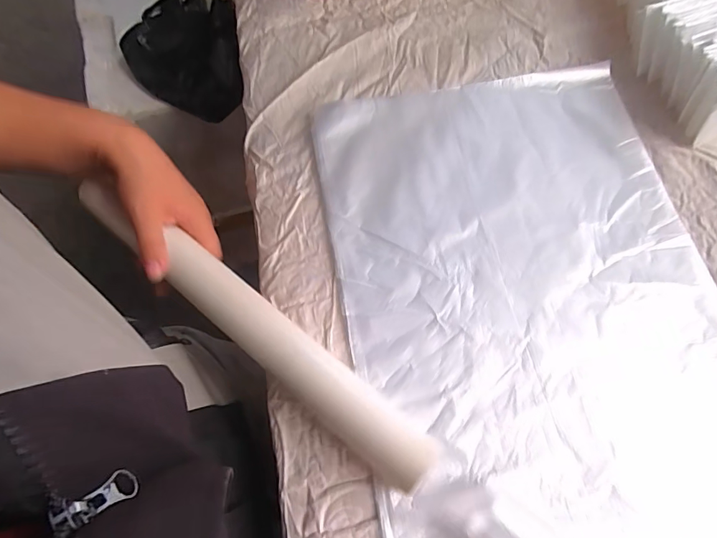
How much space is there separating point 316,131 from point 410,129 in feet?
0.293

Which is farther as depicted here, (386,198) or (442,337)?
(386,198)

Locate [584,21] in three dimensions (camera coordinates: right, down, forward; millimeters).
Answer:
(238, -261, 464)

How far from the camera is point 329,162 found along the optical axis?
0.408 metres

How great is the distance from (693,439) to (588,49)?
38.0cm

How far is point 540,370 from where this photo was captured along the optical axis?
340 mm

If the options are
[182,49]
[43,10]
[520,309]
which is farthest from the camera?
[43,10]

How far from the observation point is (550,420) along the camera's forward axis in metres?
0.328

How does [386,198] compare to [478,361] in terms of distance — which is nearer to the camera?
[478,361]

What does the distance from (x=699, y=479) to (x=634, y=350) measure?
0.316 ft

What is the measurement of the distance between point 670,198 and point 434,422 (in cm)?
29.7

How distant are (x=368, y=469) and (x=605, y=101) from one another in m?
0.402

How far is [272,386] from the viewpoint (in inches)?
13.51

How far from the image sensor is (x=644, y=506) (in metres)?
0.306

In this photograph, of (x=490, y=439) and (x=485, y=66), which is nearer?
(x=490, y=439)

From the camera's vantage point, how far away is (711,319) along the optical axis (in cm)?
35.0

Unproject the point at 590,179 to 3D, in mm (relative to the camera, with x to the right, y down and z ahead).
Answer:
(212, -81, 401)

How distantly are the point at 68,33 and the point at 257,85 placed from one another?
1190 mm

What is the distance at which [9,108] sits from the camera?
1.036 feet

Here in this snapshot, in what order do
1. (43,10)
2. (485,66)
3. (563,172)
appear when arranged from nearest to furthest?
(563,172) → (485,66) → (43,10)

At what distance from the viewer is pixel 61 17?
1233mm

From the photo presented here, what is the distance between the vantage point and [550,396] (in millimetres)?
334

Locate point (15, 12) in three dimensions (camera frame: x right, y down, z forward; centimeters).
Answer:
(-102.5, -76.7, 131.4)
